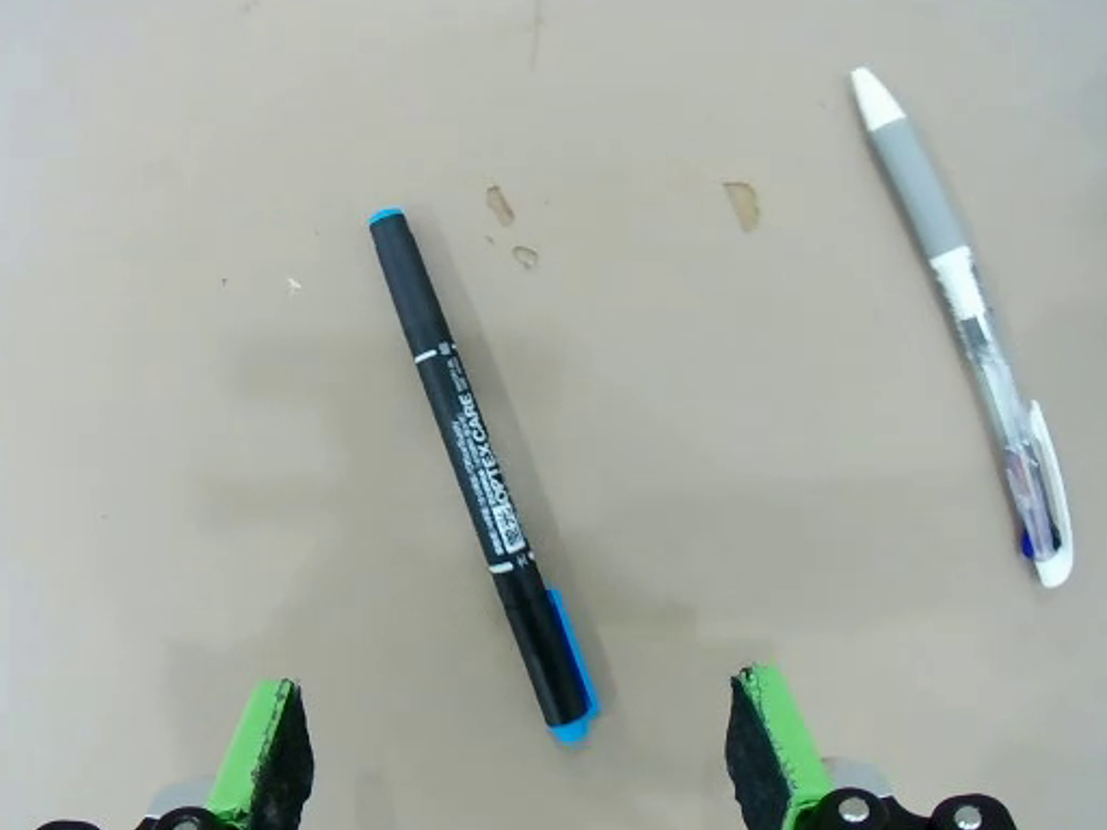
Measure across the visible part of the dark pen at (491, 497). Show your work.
Physical span ≈ 13.5 cm
Edges: (382, 210), (582, 737)
Span in the image = √((582 - 382)² + (737 - 210)²) = 564 px
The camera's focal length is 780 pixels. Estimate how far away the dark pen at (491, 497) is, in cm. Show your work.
Distance = focal length × physical span / span in the image = 780 × 13.5 / 564 = 18.7 cm
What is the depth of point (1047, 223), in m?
0.17
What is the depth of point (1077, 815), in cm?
18.0
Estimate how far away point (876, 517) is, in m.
0.18
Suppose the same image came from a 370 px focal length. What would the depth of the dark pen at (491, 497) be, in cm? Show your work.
Distance = focal length × physical span / span in the image = 370 × 13.5 / 564 = 8.9 cm
